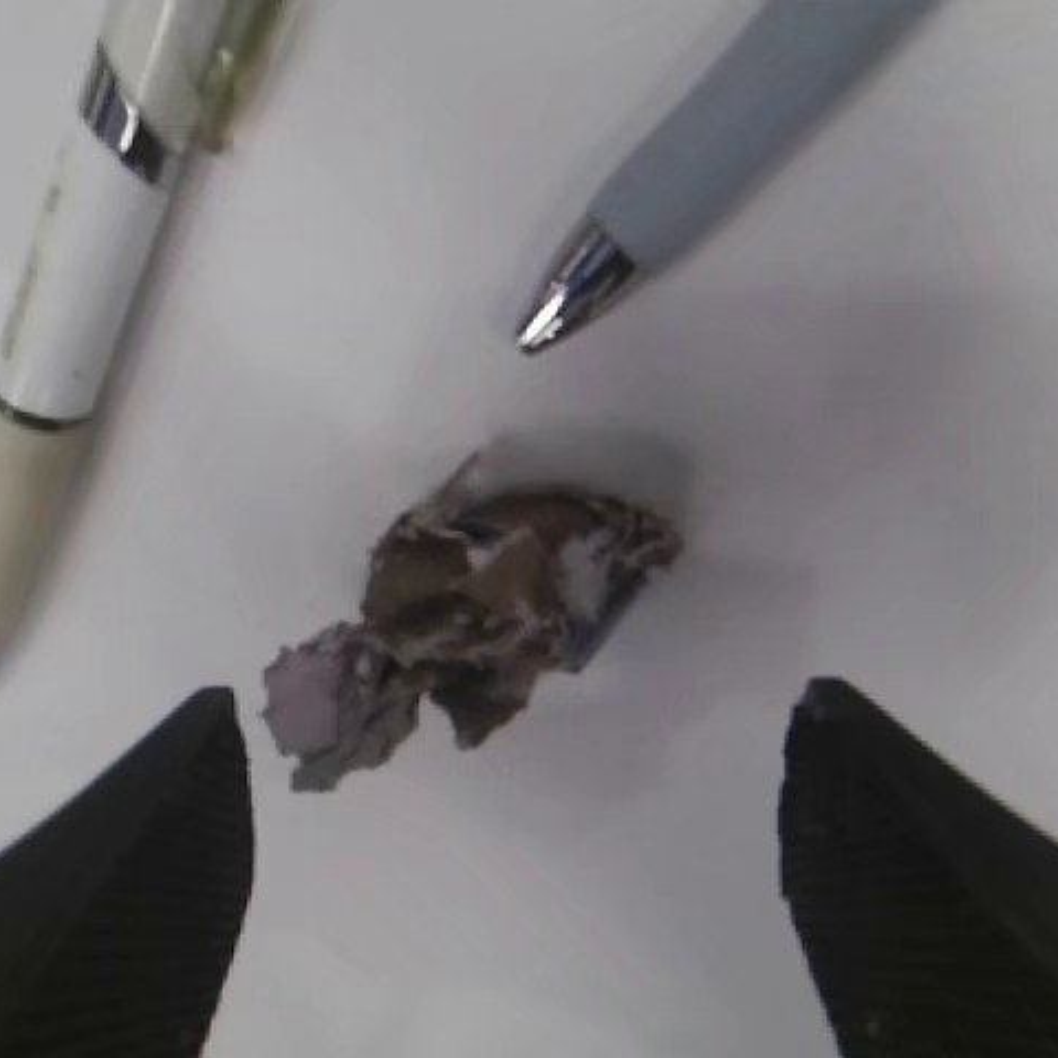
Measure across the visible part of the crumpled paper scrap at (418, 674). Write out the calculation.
Physical size: about 4.8 cm
Opposite edges: (316, 792), (581, 488)
Size in pixels = sqrt((581 - 316)^2 + (792 - 488)^2) = 403 px
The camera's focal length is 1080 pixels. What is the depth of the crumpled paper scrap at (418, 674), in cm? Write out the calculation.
Distance from the camera = focal length * physical size / size in pixels = 1080 * 4.8 / 403 = 12.9 cm
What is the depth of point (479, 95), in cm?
11.6
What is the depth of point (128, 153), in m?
0.11
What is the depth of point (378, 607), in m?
0.13
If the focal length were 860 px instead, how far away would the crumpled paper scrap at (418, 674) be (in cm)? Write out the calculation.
Distance from the camera = focal length * physical size / size in pixels = 860 * 4.8 / 403 = 10.2 cm
